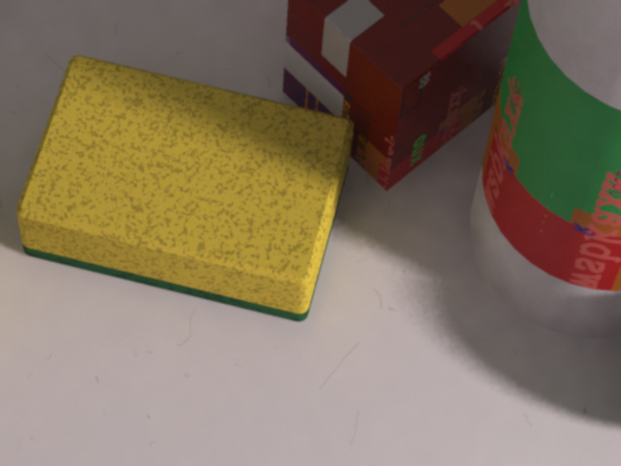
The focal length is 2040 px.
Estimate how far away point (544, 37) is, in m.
0.61
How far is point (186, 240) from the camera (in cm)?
71.7
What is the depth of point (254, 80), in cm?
78.8
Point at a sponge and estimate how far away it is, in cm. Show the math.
Pixel: (185, 187)
Opposite edges: (37, 150), (333, 222)
Span in pixels = √((333 - 37)² + (222 - 150)²) = 305 px
Actual span ≈ 10.9 cm
Depth = focal length · actual span / span in pixels = 2040 · 10.9 / 305 = 72.9 cm
